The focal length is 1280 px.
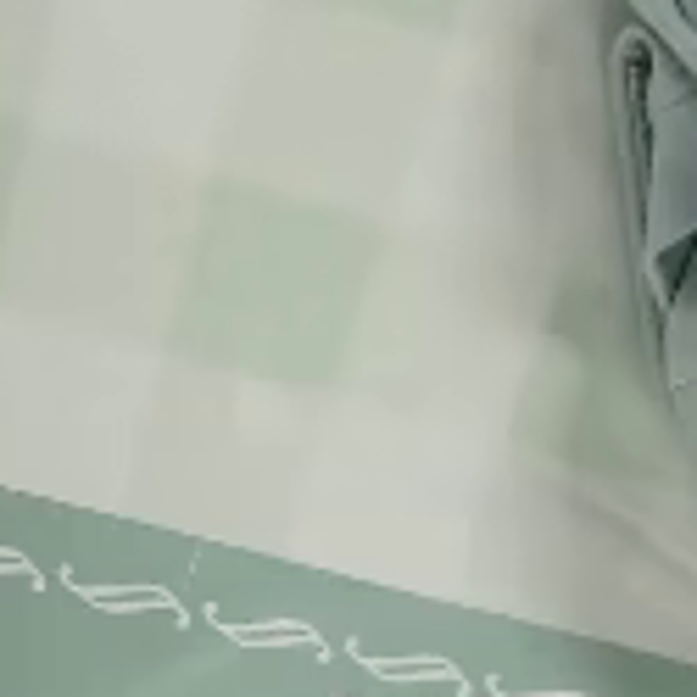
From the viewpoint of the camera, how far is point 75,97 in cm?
28.7

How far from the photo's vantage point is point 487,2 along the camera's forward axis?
0.297 meters

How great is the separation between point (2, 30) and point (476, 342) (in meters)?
0.129

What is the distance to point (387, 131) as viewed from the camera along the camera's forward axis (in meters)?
0.299

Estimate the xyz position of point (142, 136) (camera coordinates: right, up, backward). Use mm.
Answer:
(-46, 48, -290)

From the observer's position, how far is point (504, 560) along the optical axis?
322 millimetres

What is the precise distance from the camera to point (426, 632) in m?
0.322

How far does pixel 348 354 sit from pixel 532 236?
0.162 ft

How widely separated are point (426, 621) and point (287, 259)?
98 millimetres

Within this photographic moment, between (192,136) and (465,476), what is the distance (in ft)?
0.341

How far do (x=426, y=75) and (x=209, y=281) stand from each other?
2.59 inches

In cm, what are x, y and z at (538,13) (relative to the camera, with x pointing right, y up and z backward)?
(4.0, 7.2, -29.9)

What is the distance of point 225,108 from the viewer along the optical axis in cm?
29.2

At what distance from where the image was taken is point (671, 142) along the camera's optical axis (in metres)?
0.304

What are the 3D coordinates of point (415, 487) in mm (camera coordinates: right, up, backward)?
(16, -34, -315)

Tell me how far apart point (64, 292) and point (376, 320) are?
0.073m

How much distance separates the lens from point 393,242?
0.996 feet

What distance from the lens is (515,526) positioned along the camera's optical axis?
0.321 m
